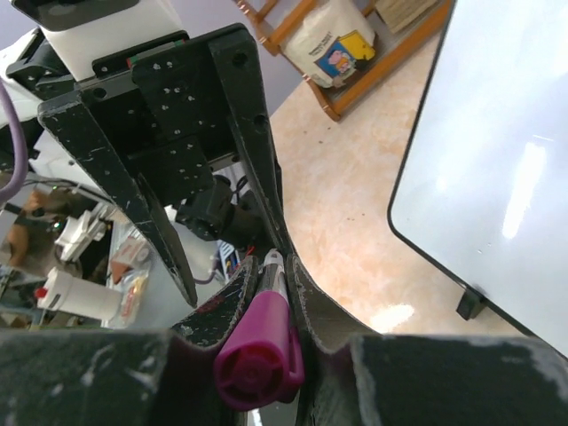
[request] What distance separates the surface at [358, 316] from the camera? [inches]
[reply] Approximately 15.6 in.
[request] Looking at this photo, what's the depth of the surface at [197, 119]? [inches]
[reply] Maybe 7.6 in.
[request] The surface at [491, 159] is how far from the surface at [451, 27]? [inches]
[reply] About 4.9 in.
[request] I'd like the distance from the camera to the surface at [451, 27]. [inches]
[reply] Somewhere near 11.9 in.
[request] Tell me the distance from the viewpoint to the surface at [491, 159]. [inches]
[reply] Approximately 10.9 in.
